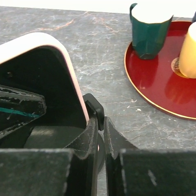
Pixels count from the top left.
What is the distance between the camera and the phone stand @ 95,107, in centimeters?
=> 14.1 centimeters.
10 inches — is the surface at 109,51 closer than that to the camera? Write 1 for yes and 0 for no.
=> 0
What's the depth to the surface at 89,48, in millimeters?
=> 457 millimeters.
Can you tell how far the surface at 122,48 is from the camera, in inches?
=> 17.4 inches.
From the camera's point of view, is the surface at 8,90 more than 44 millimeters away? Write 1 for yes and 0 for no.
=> 1
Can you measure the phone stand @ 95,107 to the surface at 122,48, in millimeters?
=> 343 millimeters.
